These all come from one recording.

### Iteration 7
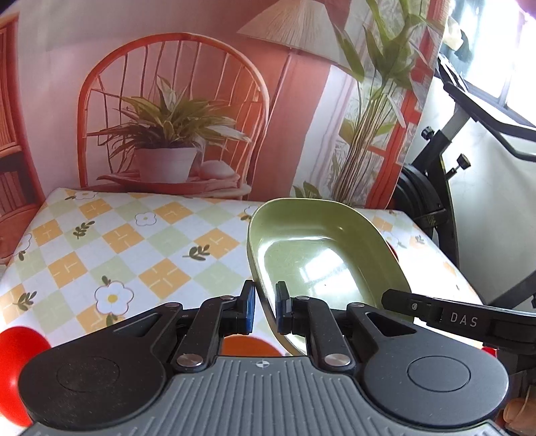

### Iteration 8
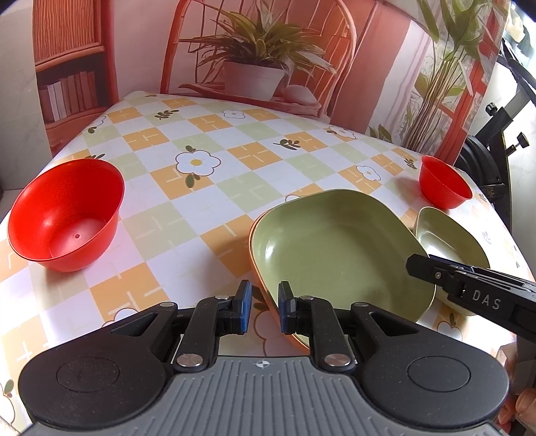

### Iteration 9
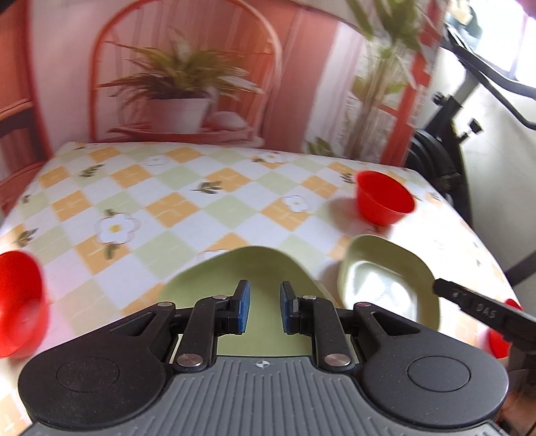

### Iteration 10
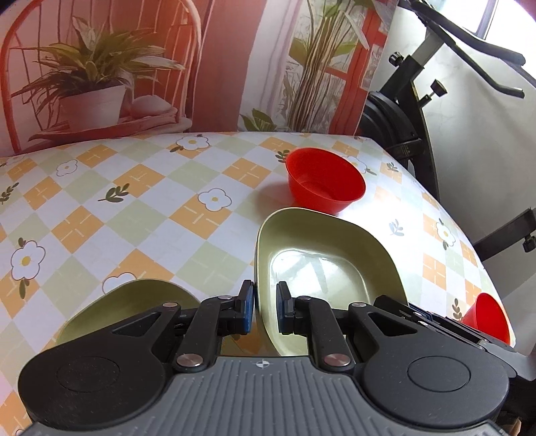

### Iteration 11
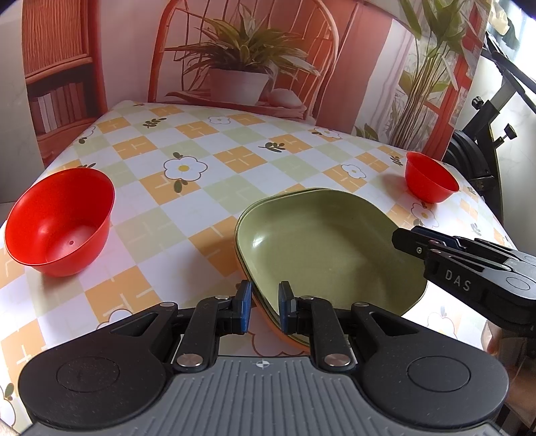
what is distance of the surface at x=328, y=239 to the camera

~22.7 cm

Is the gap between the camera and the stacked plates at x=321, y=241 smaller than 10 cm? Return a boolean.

False

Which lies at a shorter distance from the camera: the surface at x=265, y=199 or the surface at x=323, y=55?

The surface at x=265, y=199

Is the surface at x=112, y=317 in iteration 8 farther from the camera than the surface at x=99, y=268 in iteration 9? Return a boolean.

False

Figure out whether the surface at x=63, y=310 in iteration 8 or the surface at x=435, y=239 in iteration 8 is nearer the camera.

The surface at x=63, y=310 in iteration 8

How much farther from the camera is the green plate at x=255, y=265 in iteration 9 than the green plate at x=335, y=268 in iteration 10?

3.2 cm

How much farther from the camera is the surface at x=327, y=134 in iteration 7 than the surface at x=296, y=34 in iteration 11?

17.1 cm

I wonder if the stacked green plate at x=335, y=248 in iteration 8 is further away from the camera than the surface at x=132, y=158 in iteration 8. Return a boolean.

False

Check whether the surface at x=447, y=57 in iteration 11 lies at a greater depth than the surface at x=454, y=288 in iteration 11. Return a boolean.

True

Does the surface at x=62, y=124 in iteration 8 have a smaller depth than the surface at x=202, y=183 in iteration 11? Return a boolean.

False

